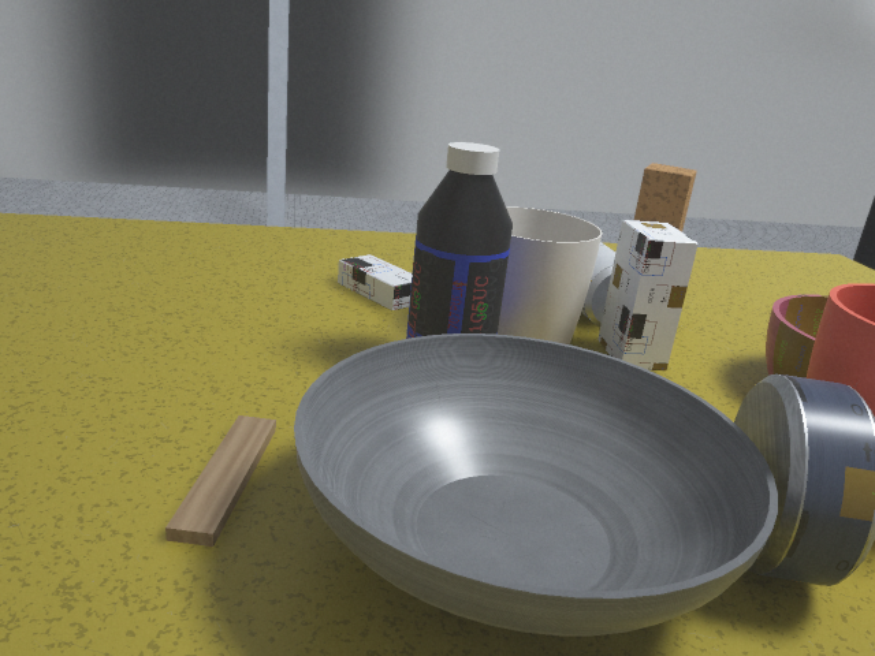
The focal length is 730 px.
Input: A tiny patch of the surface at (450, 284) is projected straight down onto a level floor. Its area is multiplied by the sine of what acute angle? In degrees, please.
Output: 0°
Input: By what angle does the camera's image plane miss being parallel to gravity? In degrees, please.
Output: 23°
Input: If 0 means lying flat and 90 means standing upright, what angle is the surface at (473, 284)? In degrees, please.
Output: 90°
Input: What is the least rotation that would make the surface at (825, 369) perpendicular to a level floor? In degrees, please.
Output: 4°
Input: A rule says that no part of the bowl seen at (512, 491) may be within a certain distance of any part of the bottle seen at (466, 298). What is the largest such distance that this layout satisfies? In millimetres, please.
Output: 52 mm
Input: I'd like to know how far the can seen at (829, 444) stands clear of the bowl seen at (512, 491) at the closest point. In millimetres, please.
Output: 3 mm
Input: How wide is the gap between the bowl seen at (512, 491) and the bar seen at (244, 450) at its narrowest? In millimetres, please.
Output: 46 mm
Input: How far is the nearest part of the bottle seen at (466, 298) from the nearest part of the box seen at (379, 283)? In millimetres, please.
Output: 63 mm
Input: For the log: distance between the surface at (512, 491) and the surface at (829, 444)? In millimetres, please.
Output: 137 mm
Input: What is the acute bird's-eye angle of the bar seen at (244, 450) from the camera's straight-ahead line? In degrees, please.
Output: 2°
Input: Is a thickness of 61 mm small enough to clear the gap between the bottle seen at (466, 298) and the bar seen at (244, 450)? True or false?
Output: true
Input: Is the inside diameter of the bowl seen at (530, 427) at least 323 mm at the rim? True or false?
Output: false
